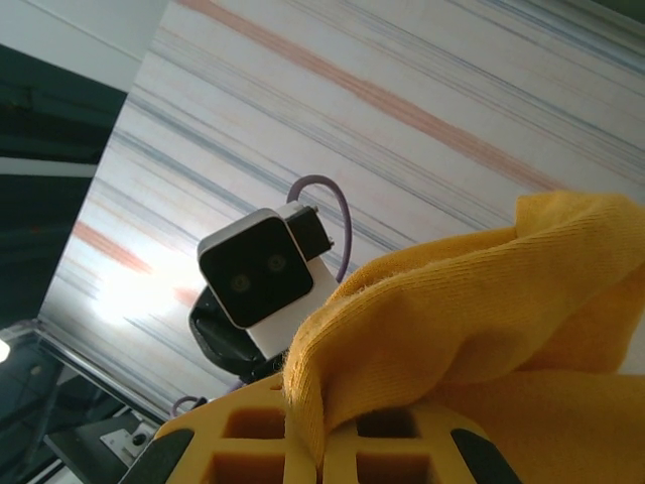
I'd like the distance from the camera to the spot at (x=103, y=167). Measure in cm. Leave out the unit.
81.7
How far is the spot at (x=201, y=437) from where the picture was taken? Measure in cm. Leave out the unit.
6.2
Give me the range from the camera to the spot at (x=26, y=111). Measure in cm. Leave out the unit.
210.7
what is distance of the spot at (x=399, y=120) to the camera
Measure in cm. Leave out the unit.
70.5
